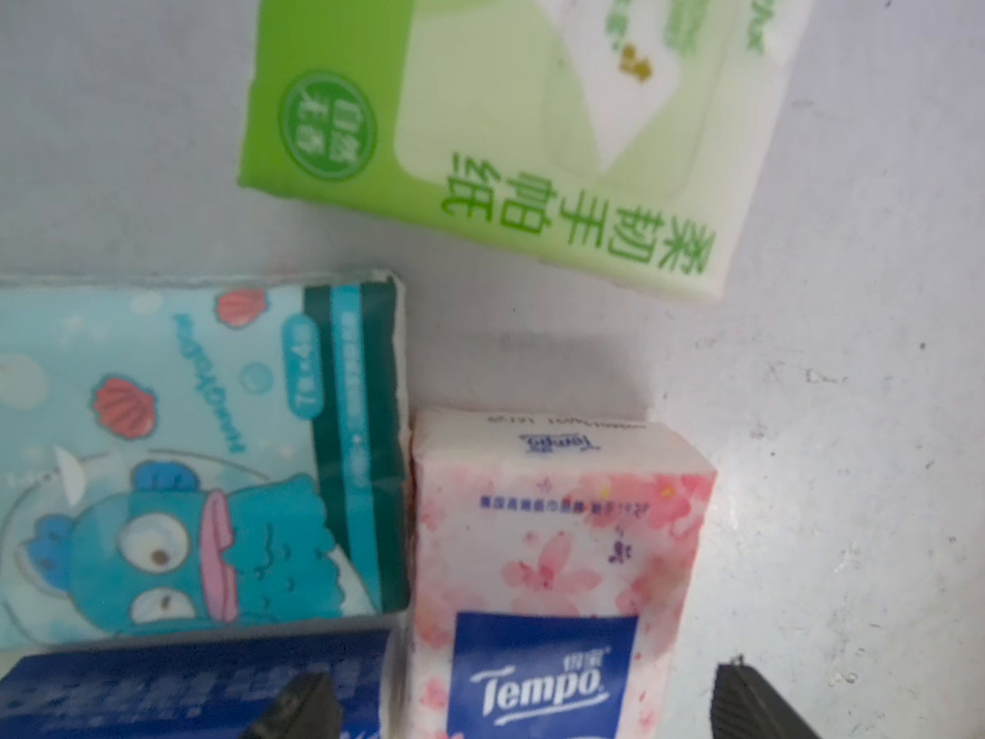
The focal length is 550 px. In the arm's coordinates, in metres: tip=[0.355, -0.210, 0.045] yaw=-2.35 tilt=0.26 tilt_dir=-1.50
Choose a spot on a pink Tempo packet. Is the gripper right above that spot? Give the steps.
Pink Tempo packet: pixel (554, 616)
Going straight down, the gripper lands at: (500, 682)
Gap right in the image ≈ 0.009 m
Gap up in the image ≈ 0.012 m
Image right, in the arm's axes = (cos(yaw), sin(yaw)) = (cos(-2.35), sin(-2.35)) = (-0.703, -0.711)
Image up, in the arm's axes = (-sin(yaw), cos(yaw)) = (0.711, -0.703)
Move = gap right × image right + gap up × image up = 0.009 × (-0.703, -0.711) + 0.012 × (0.711, -0.703) = (0.002, -0.015) m
New position = tip + move = (0.355, -0.210) + (0.002, -0.015) = (0.357, -0.225) m
Distance to move = √(0.002² + (-0.015)²) = 0.015 m
Lined up (within 0.02 m)? 0.015 < 0.02, so yes
